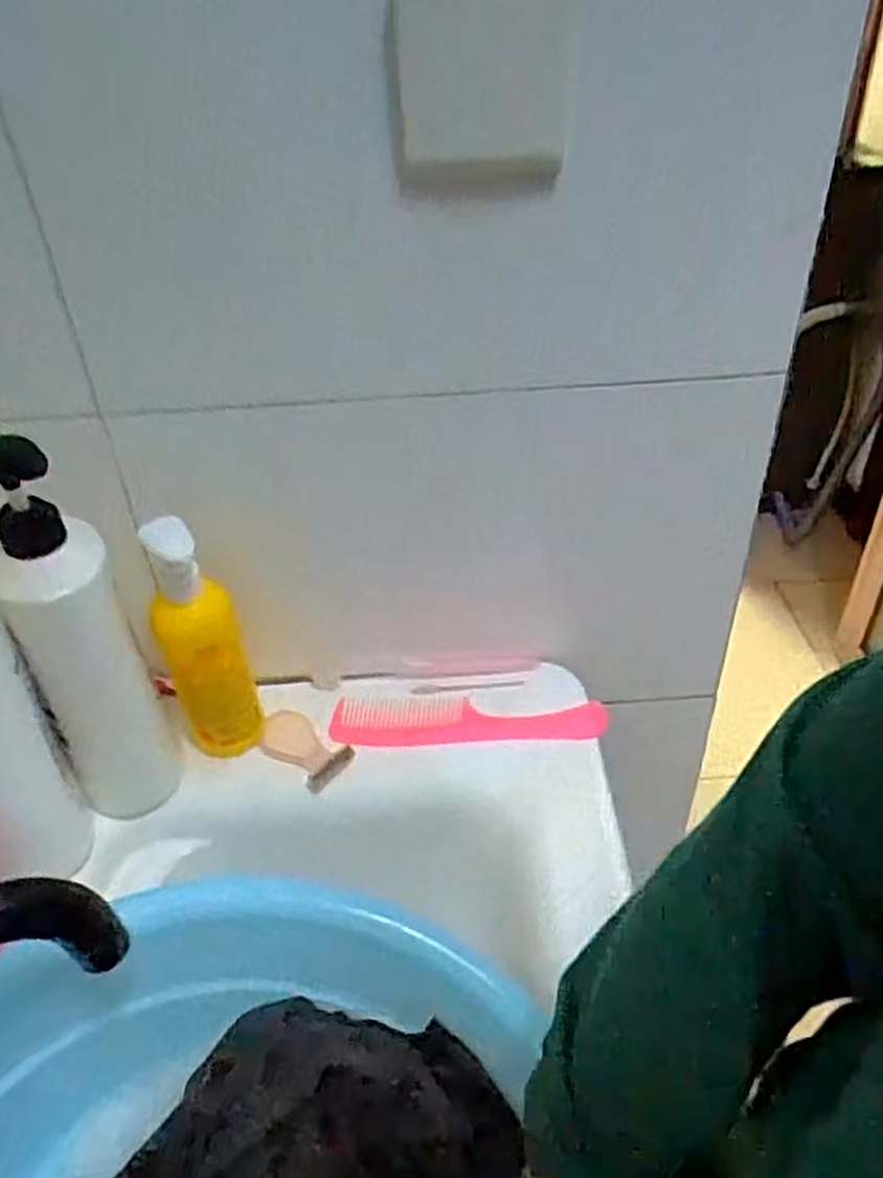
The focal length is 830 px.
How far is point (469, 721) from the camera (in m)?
0.64
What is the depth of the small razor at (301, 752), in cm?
63.3
